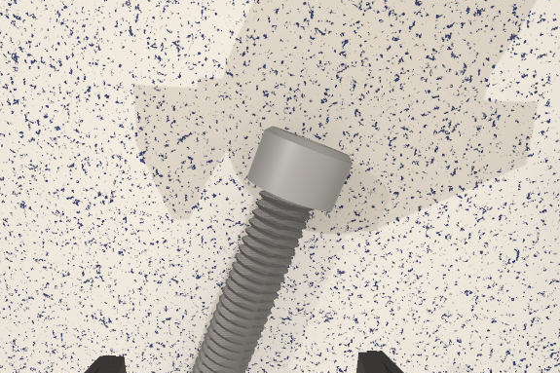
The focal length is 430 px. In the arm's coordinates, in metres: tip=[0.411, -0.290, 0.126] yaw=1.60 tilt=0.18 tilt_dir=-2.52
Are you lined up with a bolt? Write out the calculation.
Bolt: pixel (257, 274)
Spot straight below the gripper: (252, 306)
Offset right in the image ≈ 0.002 m
Offset up in the image ≈ 0.013 m
Image right, in the arm's axes = (cos(yaw), sin(yaw)) = (cos(1.60), sin(1.60)) = (-0.029, 1.000)
Image up, in the arm's axes = (-sin(yaw), cos(yaw)) = (-1.000, -0.029)
Move = offset right · image right + offset up · image up = 0.002 · (-0.029, 1.000) + 0.013 · (-1.000, -0.029) = (-0.013, 0.002) m
Goal = tip + move = (0.411, -0.290) + (-0.013, 0.002) = (0.398, -0.288) m
Distance to move = √((-0.013)² + 0.002²) = 0.013 m
Lined up (within 0.02 m)? 0.013 < 0.02, so yes
